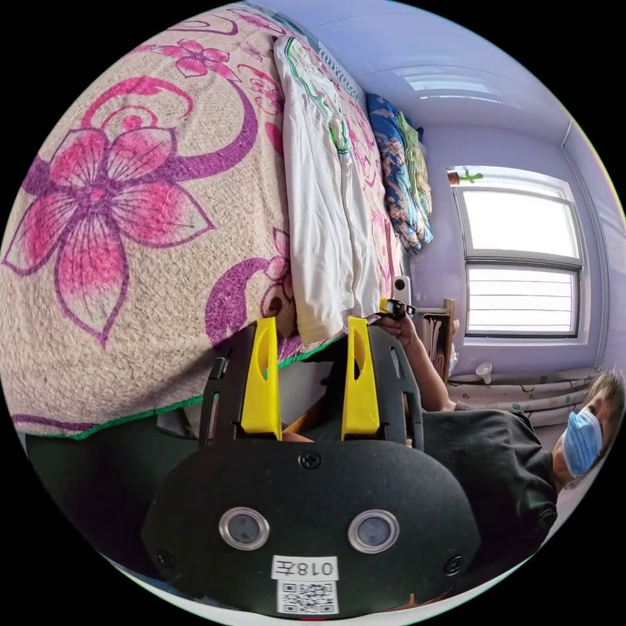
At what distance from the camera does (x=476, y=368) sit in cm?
133.4

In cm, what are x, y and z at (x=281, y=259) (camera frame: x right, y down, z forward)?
(-4.0, -6.7, 19.9)

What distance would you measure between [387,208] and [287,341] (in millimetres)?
1042

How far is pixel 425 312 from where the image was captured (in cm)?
125.3

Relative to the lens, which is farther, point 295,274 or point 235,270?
point 295,274

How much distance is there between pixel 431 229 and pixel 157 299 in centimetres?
195.7

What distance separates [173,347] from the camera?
11.2 cm

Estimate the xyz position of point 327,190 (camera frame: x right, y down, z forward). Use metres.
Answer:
(0.018, -0.224, 0.273)

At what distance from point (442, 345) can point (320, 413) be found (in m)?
1.153

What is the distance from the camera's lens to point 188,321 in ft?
0.395

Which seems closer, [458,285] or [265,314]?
[265,314]

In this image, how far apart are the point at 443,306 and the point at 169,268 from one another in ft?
6.276

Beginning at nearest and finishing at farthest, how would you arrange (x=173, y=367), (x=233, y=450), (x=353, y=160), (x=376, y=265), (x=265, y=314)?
(x=233, y=450), (x=173, y=367), (x=265, y=314), (x=353, y=160), (x=376, y=265)

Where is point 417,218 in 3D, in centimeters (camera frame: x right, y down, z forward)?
(67.5, -67.9, 101.0)

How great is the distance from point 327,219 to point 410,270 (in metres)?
1.632

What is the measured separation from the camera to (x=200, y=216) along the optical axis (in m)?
0.111

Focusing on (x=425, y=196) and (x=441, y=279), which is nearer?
(x=425, y=196)

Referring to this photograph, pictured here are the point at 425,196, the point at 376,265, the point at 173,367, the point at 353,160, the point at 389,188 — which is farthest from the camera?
the point at 425,196

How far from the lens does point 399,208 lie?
873 millimetres

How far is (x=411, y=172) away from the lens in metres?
0.911

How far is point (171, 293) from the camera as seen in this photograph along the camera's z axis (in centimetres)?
10.5

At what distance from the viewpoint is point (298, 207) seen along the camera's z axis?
204 millimetres
